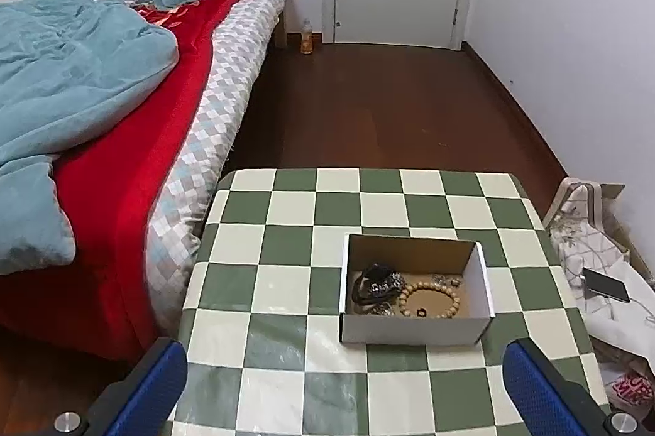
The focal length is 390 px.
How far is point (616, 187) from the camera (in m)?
0.919
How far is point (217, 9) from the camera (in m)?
1.341
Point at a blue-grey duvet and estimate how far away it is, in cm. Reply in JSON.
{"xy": [33, 78], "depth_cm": 62.8}
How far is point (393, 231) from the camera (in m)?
0.603
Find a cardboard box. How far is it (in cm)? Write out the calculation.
Pixel: (421, 259)
Edges: (414, 345), (418, 238)
Apparent size = sqrt((418 - 414)^2 + (345 - 238)^2) = 107 px
Physical size: about 14.1 cm
Distance = focal length * physical size / apparent size = 390 * 14.1 / 107 = 51.4 cm
